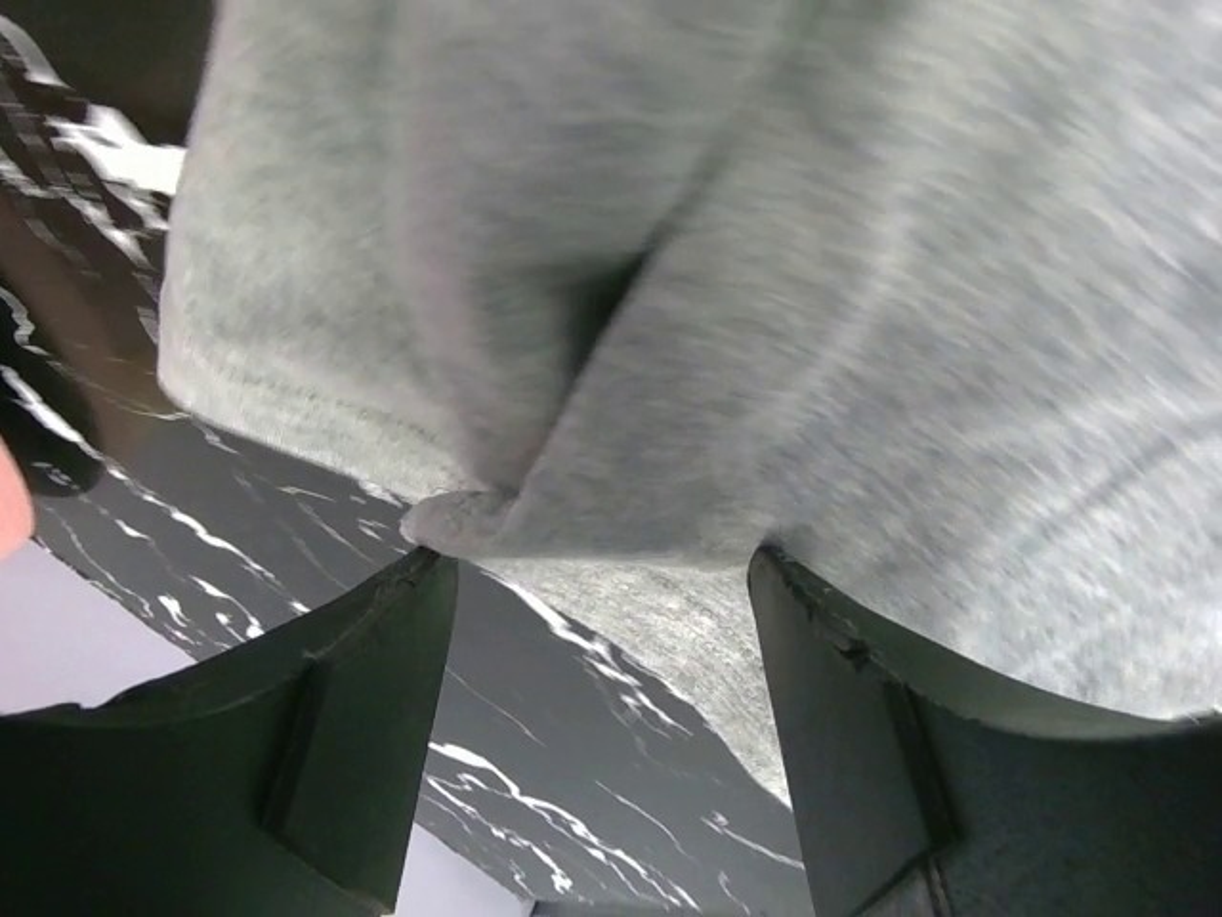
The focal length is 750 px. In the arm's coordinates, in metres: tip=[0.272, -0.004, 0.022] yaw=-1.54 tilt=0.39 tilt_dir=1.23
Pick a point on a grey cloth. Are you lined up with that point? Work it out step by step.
Grey cloth: pixel (652, 285)
Going straight down, the gripper lands at: (606, 556)
Offset right in the picture ≈ 0.004 m
Offset up in the picture ≈ 0.057 m
Picture right, in the arm's axes = (cos(yaw), sin(yaw)) = (cos(-1.54), sin(-1.54)) = (0.031, -1.000)
Picture up, in the arm's axes = (-sin(yaw), cos(yaw)) = (1.000, 0.031)
Move = offset right × picture right + offset up × picture up = 0.004 × (0.031, -1.000) + 0.057 × (1.000, 0.031) = (0.057, -0.002) m
Target = tip + move = (0.272, -0.004) + (0.057, -0.002) = (0.329, -0.006) m
Length of the move = √(0.057² + (-0.002)²) = 0.057 m
Lined up (within 0.02 m)? 0.057 ≥ 0.02, so no
